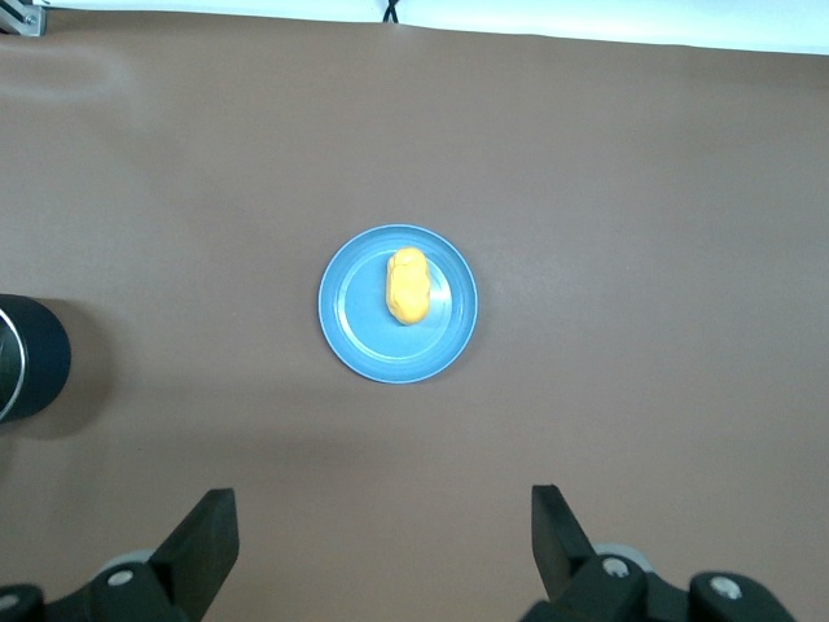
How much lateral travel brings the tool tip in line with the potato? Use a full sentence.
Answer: In the left-right direction, the potato is displaced from the claw by 4 mm right.
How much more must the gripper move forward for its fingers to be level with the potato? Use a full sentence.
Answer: The gripper's remaining advance to be level with the potato is 448 mm.
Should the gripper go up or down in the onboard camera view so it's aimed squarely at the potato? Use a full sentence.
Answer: Judging by the wrist camera, the tool tip reaches alignment with the potato by moving up.
